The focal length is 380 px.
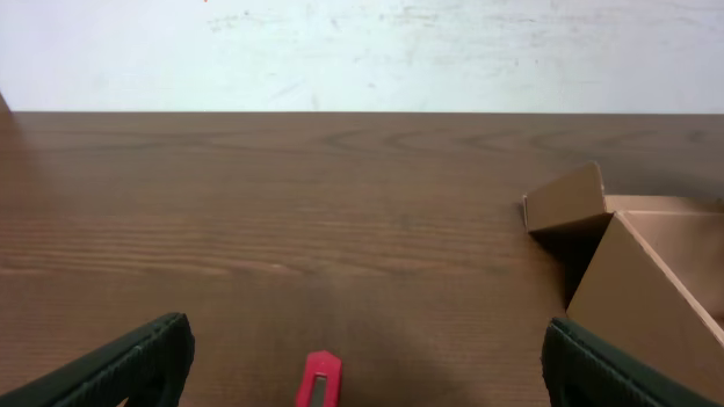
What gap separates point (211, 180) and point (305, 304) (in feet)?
0.728

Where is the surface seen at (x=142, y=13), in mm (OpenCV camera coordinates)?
(-305, -264, 519)

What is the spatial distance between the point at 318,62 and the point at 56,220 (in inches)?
14.76

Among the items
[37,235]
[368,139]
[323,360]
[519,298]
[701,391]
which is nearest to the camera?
[701,391]

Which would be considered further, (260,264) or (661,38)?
(661,38)

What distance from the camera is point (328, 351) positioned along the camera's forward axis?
26.9 centimetres

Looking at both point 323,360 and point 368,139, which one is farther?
point 368,139

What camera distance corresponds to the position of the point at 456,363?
0.860 feet

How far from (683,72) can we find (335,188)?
56.3 cm

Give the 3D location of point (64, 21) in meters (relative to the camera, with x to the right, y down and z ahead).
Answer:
(-0.419, -0.257, 0.528)

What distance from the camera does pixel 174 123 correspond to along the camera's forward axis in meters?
0.568

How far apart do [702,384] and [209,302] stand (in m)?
0.310

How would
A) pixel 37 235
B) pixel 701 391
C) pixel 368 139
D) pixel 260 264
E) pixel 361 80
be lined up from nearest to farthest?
pixel 701 391 → pixel 260 264 → pixel 37 235 → pixel 368 139 → pixel 361 80

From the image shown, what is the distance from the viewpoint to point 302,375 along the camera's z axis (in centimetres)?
25.5

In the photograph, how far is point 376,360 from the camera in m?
0.264

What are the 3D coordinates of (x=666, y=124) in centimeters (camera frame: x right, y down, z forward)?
(47.2, -12.2, 57.4)

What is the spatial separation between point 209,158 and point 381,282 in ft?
0.975

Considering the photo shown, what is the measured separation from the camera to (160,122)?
572mm

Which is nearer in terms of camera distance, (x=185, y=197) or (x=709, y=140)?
(x=185, y=197)

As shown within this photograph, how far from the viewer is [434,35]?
1.726ft

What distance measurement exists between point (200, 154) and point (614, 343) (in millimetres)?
476

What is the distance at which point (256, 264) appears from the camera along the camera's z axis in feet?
1.103

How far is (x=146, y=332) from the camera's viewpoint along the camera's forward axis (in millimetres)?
84
